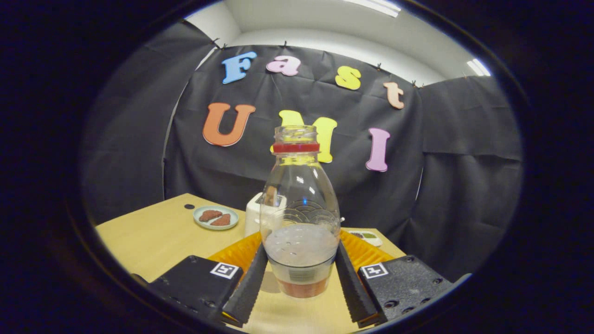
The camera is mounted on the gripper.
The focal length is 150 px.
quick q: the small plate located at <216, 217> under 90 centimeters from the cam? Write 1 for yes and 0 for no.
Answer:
1
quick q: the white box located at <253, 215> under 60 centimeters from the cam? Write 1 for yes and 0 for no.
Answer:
1
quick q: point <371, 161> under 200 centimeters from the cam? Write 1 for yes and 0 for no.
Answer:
1
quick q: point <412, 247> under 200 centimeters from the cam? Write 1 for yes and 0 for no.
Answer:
1
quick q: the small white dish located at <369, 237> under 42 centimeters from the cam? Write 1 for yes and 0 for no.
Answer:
0
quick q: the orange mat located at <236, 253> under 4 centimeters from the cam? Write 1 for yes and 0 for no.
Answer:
0
